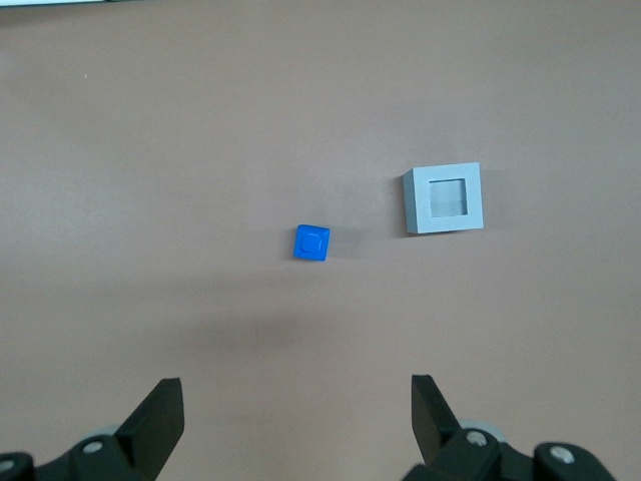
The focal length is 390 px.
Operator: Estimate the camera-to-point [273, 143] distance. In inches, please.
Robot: 24.0
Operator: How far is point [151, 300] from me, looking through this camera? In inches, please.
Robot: 24.5
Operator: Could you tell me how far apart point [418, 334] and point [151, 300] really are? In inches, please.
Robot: 17.1
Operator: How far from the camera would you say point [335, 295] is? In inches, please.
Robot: 24.3
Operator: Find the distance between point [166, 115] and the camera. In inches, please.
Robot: 24.0
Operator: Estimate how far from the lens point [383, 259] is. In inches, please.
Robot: 24.2
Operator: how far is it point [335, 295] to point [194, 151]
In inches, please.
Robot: 12.6
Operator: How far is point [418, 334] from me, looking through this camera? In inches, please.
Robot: 24.4
